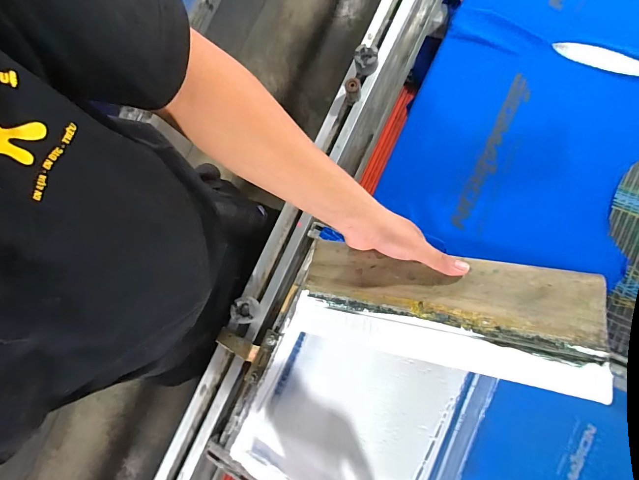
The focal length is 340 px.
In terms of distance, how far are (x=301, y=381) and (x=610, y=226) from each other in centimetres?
51.8

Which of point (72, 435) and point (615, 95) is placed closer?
point (615, 95)

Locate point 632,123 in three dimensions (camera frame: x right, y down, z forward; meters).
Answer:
(0.473, -0.176, 0.518)

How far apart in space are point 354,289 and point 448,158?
0.291m

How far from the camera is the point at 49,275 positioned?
0.225 m

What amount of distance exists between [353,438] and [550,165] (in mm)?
508

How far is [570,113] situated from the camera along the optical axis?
539 mm

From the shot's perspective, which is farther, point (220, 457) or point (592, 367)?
point (220, 457)

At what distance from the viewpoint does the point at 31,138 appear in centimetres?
18.8

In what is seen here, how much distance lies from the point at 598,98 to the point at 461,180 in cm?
24.2

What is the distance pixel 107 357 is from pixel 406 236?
12.86 inches

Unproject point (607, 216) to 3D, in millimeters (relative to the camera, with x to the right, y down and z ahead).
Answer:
(424, -34, 505)

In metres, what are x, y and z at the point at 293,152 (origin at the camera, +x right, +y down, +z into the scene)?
(-0.026, -0.087, 0.342)

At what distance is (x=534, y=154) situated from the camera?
0.534 meters

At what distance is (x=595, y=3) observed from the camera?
0.559m

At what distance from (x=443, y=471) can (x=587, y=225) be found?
40.8 cm

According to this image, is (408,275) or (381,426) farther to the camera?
(381,426)

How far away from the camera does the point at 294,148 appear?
342mm

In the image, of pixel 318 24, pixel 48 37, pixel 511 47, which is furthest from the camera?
pixel 318 24

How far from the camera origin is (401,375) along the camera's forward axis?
1.645ft

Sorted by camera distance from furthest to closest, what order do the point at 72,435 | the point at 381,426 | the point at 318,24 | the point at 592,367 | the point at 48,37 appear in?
the point at 318,24, the point at 72,435, the point at 381,426, the point at 592,367, the point at 48,37

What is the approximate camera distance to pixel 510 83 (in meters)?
0.556

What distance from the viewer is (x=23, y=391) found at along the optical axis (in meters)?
0.235
